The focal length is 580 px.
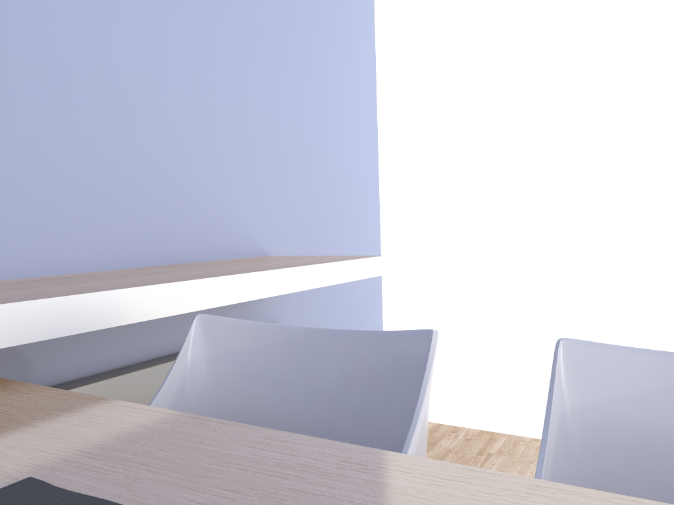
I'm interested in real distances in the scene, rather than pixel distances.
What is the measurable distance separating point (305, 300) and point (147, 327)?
30.6 inches

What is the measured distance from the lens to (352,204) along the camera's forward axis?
2.61 m

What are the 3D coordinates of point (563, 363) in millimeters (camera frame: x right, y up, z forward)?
(269, -131, 692)

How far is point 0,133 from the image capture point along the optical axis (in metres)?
1.27

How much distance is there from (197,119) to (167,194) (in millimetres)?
271

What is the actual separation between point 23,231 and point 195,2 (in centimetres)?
90

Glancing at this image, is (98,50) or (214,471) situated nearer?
(214,471)

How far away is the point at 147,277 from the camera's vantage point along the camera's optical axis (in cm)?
123

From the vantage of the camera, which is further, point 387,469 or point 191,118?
point 191,118

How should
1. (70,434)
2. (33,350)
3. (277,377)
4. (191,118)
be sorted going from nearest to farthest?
1. (70,434)
2. (277,377)
3. (33,350)
4. (191,118)

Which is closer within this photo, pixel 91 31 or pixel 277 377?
pixel 277 377

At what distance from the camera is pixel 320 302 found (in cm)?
238

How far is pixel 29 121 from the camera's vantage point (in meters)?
1.33

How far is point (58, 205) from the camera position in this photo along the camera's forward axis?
139 centimetres

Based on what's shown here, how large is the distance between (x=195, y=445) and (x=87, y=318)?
0.44 meters

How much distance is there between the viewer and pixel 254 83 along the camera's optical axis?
2016mm

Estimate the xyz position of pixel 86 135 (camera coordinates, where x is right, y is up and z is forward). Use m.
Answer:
(-0.62, 0.29, 1.45)

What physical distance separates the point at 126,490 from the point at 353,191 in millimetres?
2192

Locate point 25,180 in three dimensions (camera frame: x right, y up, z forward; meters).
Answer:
(-0.70, 0.16, 1.32)

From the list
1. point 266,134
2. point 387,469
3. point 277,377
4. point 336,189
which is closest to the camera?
point 387,469

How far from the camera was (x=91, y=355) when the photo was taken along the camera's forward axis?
1.46 metres

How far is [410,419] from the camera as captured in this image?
788 mm

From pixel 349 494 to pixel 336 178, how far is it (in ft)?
6.84
